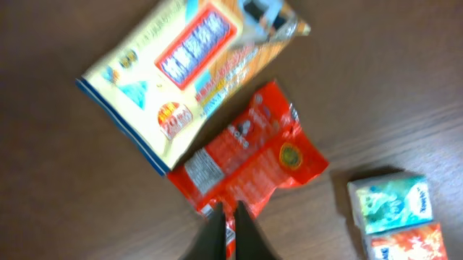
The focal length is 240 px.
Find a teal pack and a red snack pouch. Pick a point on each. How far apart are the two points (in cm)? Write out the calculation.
Teal pack: at (389, 197), depth ≈ 24.7 cm
Red snack pouch: at (261, 158), depth ≈ 24.4 cm
Gap across the image ≈ 14.3 cm
Depth gap = 24.7 − 24.4 = 0.3 cm
Straight-line distance = √(gap across the image² + depth gap²) = √(14.3² + 0.3²) = 14.3 cm
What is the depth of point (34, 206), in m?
0.280
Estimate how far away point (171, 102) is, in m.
0.249
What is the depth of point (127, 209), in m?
0.279
